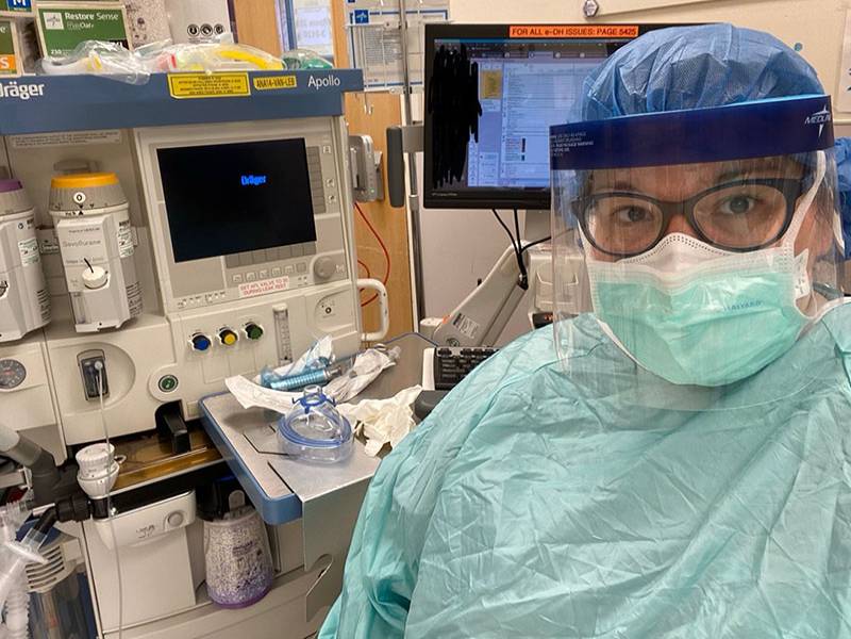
Query: How far from the black eyeglasses at [703, 213] is the teal surgical mask at [706, 305]?
Result: 6.0 cm.
Query: Give me the range from the camera to the teal surgical mask.
Result: 67.7 cm.
Query: How far does the camera sit from the black eyeglasses?
Result: 68.4 cm.
Query: camera to the clear face shield distance pls
Result: 68.0 cm.
Query: How far from the camera would you say pixel [730, 316] is?
Result: 67.3 cm.
Query: In three-dimensional space, how far apart are the clear face shield at [696, 249] and pixel [833, 528]?
Result: 19.0 cm.
